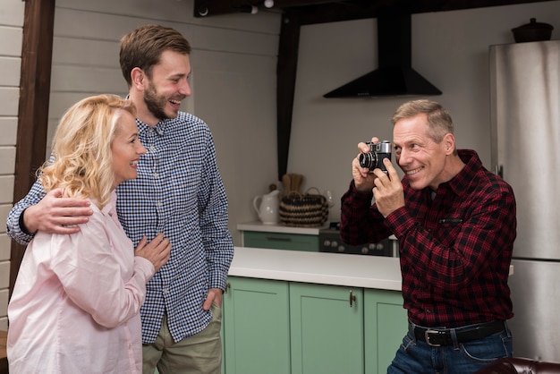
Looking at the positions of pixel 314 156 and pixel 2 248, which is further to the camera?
pixel 314 156

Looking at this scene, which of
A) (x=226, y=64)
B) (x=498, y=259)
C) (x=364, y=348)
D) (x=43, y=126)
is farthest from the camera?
(x=226, y=64)

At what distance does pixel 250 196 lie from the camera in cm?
620

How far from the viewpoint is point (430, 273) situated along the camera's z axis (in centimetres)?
221

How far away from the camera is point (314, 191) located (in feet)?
21.2

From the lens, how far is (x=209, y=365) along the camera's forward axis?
228 cm

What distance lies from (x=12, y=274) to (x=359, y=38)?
337 centimetres

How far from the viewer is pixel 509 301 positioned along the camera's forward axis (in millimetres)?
2342

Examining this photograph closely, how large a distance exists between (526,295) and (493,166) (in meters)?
0.78

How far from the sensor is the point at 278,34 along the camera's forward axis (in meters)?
6.41

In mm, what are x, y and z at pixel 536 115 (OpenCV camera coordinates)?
(1480, -411, 4504)

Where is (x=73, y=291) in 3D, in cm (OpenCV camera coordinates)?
(-46, 23, 176)

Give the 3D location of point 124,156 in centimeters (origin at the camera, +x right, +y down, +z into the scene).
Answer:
(-38, -8, 192)

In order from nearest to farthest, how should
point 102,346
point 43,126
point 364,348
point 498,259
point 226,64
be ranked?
point 102,346 < point 498,259 < point 364,348 < point 43,126 < point 226,64

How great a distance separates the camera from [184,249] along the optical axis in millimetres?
2256

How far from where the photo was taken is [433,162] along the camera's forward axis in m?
2.31

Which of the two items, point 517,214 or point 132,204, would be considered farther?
point 517,214

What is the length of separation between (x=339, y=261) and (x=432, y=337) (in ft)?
4.82

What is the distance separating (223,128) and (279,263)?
2344 mm

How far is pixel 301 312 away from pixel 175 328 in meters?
1.35

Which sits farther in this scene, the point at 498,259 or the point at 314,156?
the point at 314,156

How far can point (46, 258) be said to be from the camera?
1.77 metres

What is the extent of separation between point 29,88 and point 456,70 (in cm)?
314
